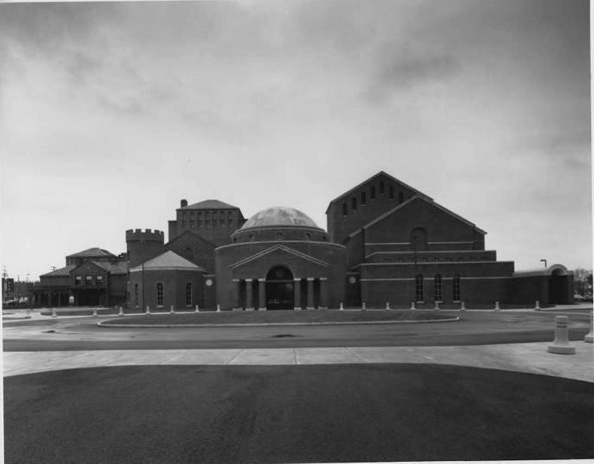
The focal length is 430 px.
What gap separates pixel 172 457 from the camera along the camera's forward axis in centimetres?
556

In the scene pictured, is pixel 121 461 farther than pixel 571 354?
No

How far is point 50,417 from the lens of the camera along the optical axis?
23.5 feet

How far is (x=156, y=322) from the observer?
28828mm

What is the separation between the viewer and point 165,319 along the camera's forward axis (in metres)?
30.1

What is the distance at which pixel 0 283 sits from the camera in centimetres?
920

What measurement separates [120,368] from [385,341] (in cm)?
984

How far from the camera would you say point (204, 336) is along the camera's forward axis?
1998 centimetres

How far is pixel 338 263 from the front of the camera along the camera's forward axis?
1953 inches

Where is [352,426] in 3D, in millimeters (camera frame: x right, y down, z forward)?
(831, 2908, 6445)

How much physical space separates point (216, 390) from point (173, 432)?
2379 millimetres

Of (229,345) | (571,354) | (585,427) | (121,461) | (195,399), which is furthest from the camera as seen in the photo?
(229,345)

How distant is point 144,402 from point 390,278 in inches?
1708

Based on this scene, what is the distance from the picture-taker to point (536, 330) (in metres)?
20.1

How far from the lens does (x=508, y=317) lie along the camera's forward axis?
3028 centimetres

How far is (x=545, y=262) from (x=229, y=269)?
136 feet

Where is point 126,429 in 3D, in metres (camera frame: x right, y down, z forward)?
(-2.60, 3.00, 6.54)

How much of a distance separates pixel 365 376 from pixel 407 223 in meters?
45.7

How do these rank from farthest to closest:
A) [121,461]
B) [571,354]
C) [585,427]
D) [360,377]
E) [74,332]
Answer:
1. [74,332]
2. [571,354]
3. [360,377]
4. [585,427]
5. [121,461]

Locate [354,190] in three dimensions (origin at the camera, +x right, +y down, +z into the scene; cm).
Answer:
(822, -594, 6112)

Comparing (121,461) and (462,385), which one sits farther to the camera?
(462,385)

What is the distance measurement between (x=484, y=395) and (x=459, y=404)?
91 cm

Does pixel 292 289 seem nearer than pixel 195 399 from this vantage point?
No
